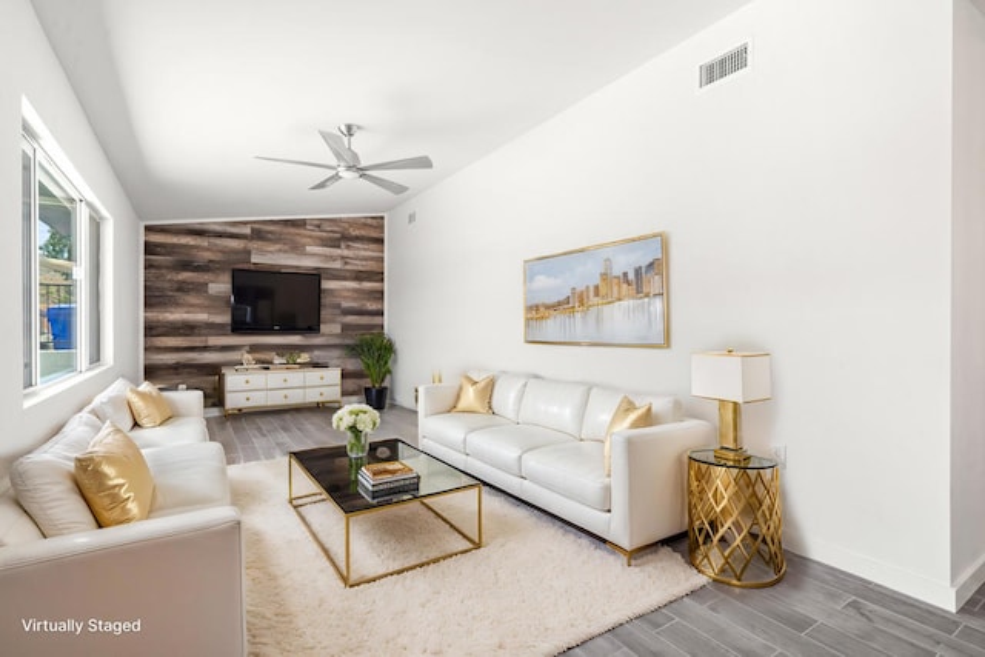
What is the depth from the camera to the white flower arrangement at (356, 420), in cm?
308.6
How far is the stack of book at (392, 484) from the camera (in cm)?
264.3
